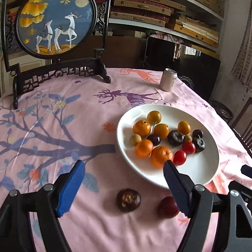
**Question:** From the camera's point of view, which is nearer: the red fruit at pixel x=167, y=206 or point x=149, y=19?
**Answer:** The red fruit at pixel x=167, y=206.

**Question:** If I'm looking through this camera, how far away is the dark brown round fruit at pixel x=128, y=200, in cm?
**Answer:** Approx. 18.0 centimetres.

**Question:** What's the depth to the pink-clothed worktop at pixel x=85, y=111, in cm?
**Answer:** Approx. 34.3 centimetres.

**Question:** distance camera point x=176, y=118
Use cm.
**Answer:** Approx. 36.2 centimetres.

